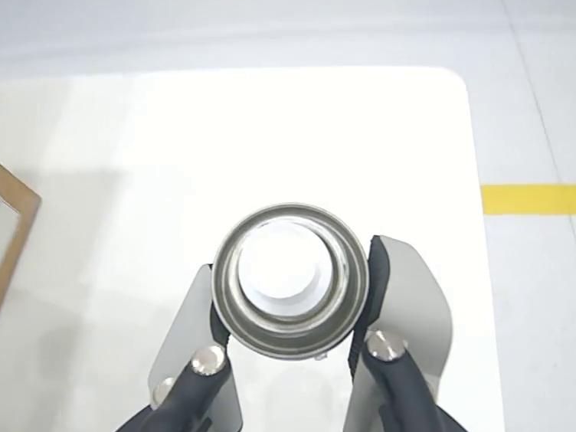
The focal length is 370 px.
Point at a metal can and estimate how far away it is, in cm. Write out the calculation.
Pixel: (289, 274)
Edges: (212, 281), (368, 281)
Size in the image = 368 - 212 = 156 px
True size: about 4.0 cm
Distance from the camera = focal length * true size / size in the image = 370 * 4.0 / 156 = 9.5 cm
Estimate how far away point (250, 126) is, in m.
0.34
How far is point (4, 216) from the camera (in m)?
0.28
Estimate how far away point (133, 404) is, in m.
0.26
